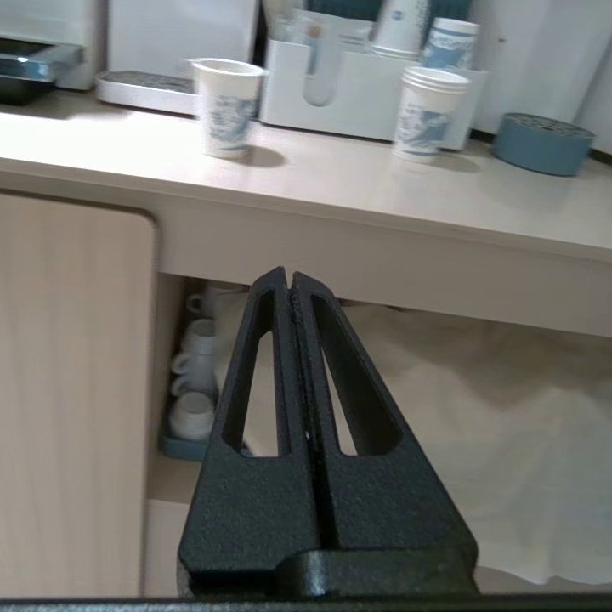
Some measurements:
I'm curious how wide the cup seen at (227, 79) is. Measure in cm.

6.1 cm

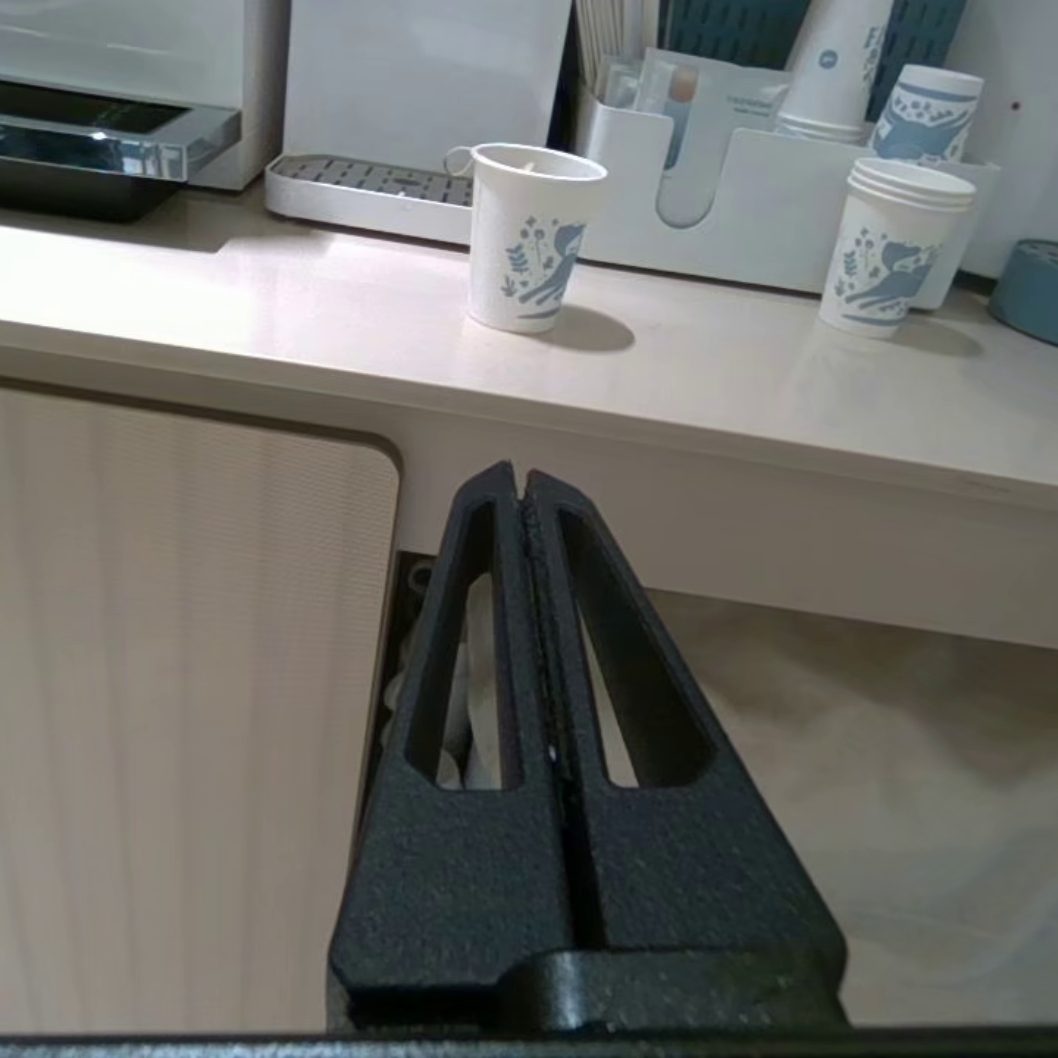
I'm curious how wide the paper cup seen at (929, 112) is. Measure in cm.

5.5 cm

